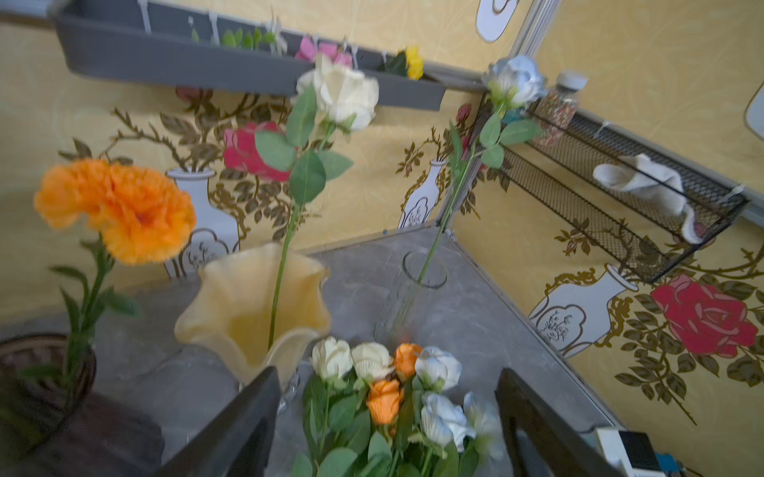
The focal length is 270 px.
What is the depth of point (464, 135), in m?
0.721
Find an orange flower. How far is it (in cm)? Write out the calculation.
Location: (386, 398)
Edges: (366, 403), (401, 402)
Size in the image = √((401 - 366)² + (403 - 402)²) = 35 px
Real size ≈ 5.2 cm
Depth = focal length × real size / size in the image = 270 × 5.2 / 35 = 40.1 cm
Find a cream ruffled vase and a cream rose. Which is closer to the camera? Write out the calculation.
Cream ruffled vase: at (224, 322), depth ≈ 29.1 cm
Cream rose: at (346, 92), depth ≈ 26.2 cm
Comparison: 26.2 < 29.1
Closer: cream rose
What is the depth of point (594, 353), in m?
0.600
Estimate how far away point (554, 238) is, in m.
0.637
